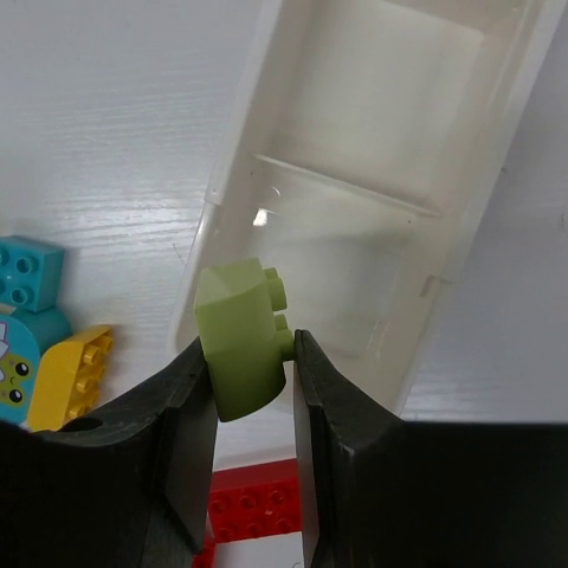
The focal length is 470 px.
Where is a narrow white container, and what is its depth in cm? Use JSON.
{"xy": [379, 109], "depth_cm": 22.1}
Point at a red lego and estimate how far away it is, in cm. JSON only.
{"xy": [256, 497], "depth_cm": 24.1}
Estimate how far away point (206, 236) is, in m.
0.181
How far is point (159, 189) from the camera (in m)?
0.238
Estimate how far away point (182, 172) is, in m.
0.235
